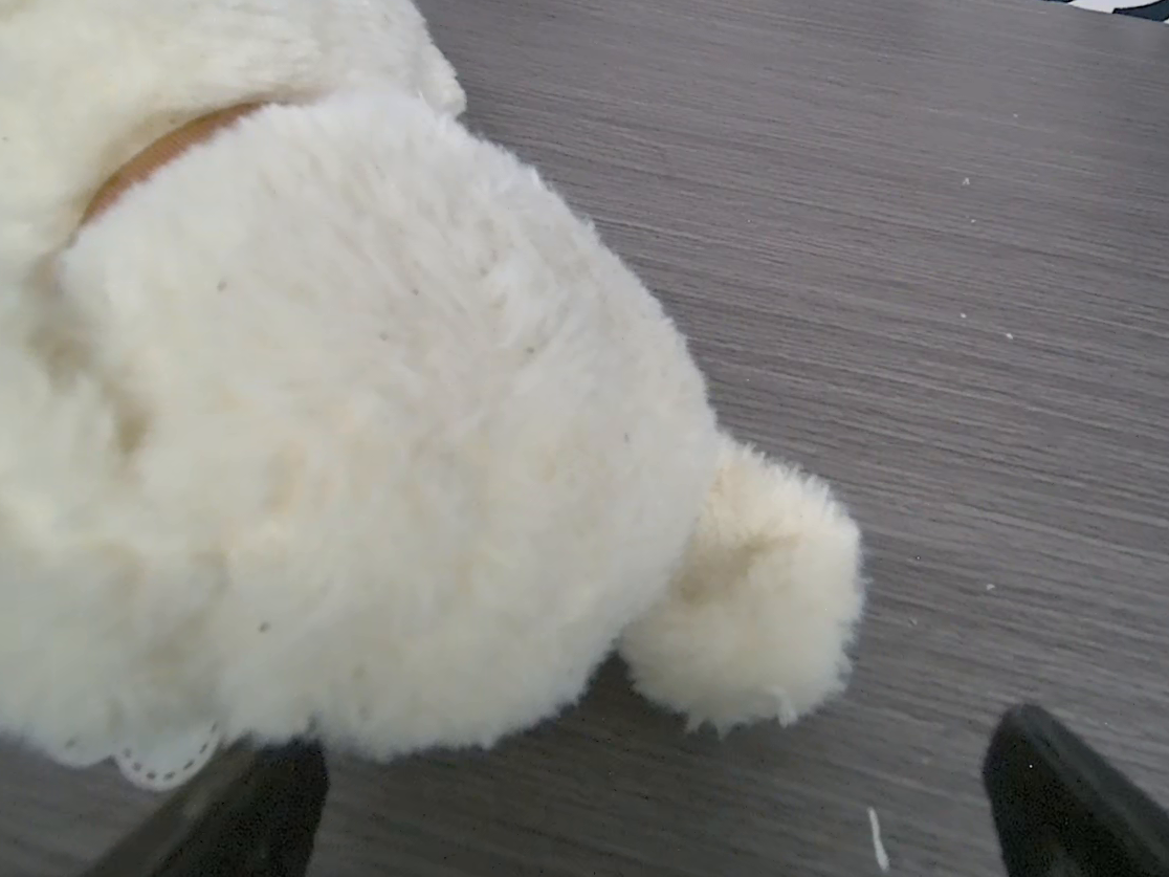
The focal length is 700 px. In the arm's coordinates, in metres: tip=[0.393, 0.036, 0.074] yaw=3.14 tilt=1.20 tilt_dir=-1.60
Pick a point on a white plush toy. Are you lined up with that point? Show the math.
White plush toy: pixel (215, 397)
Going straight down, the gripper lands at: (616, 840)
Offset right in the image ~ -0.052 m
Offset up in the image ~ 0.026 m
Image right, in the arm's axes = (cos(yaw), sin(yaw)) = (cos(3.14), sin(3.14)) = (-1.000, 0.002)
Image up, in the arm's axes = (-sin(yaw), cos(yaw)) = (-0.002, -1.000)
Move = offset right * image right + offset up * image up = -0.052 * (-1.000, 0.002) + 0.026 * (-0.002, -1.000) = (0.052, -0.026) m
New position = tip + move = (0.393, 0.036) + (0.052, -0.026) = (0.445, 0.010) m
Length of the move = sqrt(0.052**2 + (-0.026)**2) = 0.058 m
Lined up (within 0.02 m)? 0.058 >= 0.02, so no
